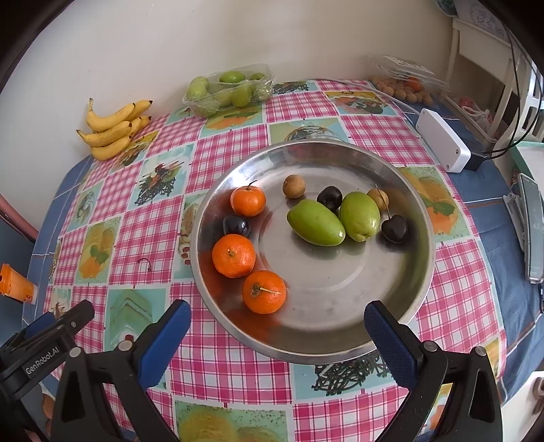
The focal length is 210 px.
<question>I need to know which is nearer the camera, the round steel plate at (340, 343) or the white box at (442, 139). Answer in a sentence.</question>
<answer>From the camera's viewpoint, the closer of the round steel plate at (340, 343) and the white box at (442, 139) is the round steel plate.</answer>
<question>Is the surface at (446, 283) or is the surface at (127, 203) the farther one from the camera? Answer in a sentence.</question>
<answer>Measured from the camera, the farther of the surface at (446, 283) and the surface at (127, 203) is the surface at (127, 203).</answer>
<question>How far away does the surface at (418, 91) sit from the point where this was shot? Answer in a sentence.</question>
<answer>Relative to the camera, the surface at (418, 91) sits at a depth of 31.3 cm.</answer>
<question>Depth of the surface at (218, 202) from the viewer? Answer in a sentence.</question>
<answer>The distance between the lens and the surface at (218, 202) is 21.9 cm.</answer>
